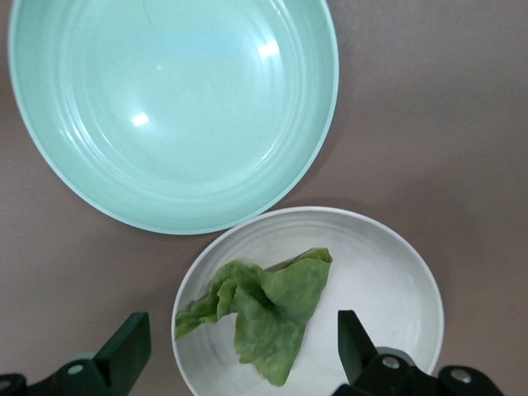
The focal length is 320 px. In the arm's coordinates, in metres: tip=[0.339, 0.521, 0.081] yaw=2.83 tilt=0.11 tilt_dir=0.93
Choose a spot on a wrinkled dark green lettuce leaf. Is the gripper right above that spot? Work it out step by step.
Wrinkled dark green lettuce leaf: pixel (264, 318)
Going straight down, the gripper lands at: (253, 259)
Gap right in the picture ≈ 0.008 m
Gap up in the picture ≈ -0.037 m
Picture right, in the arm's axes = (cos(yaw), sin(yaw)) = (cos(2.83), sin(2.83)) = (-0.952, 0.307)
Picture up, in the arm's axes = (-sin(yaw), cos(yaw)) = (-0.307, -0.952)
Move = gap right * picture right + gap up * picture up = 0.008 * (-0.952, 0.307) + (-0.037) * (-0.307, -0.952) = (0.004, 0.038) m
New position = tip + move = (0.339, 0.521) + (0.004, 0.038) = (0.343, 0.559) m
Length of the move = sqrt(0.004^2 + 0.038^2) = 0.038 m
Lined up (within 0.02 m)? 0.038 >= 0.02, so no
